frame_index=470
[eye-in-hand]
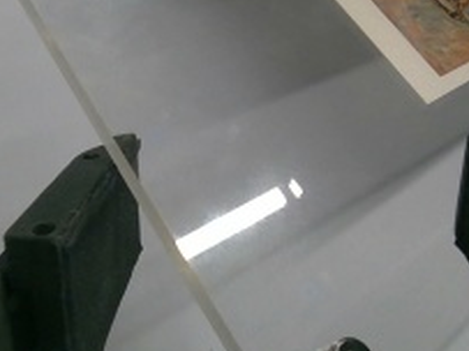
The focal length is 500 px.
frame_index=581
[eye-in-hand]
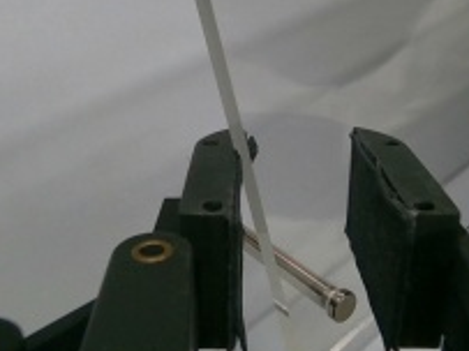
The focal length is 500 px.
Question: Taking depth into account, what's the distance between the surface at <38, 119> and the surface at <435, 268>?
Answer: ~0.142 meters.

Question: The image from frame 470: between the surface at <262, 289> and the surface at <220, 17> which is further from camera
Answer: The surface at <220, 17>.

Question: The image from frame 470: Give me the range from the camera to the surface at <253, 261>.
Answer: ~0.157 meters.

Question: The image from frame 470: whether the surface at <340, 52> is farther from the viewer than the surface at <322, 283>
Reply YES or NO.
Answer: YES.

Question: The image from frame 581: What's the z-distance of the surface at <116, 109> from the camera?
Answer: ~0.180 meters.

